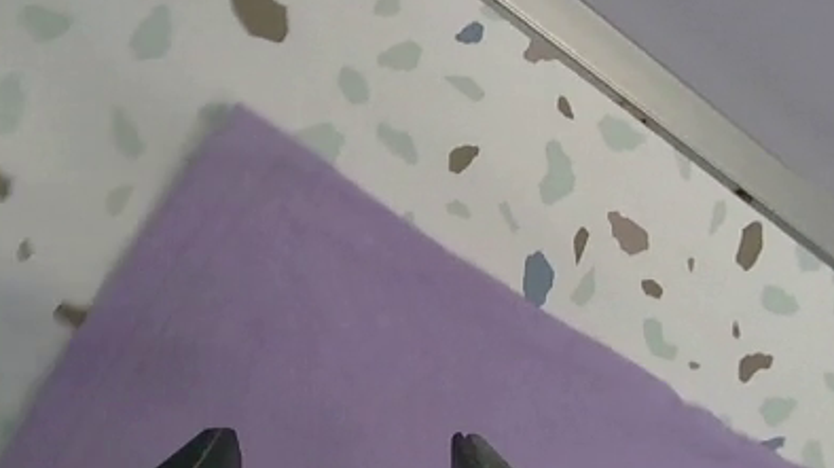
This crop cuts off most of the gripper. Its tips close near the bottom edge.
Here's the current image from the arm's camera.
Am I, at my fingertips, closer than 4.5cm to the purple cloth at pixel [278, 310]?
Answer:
Nope.
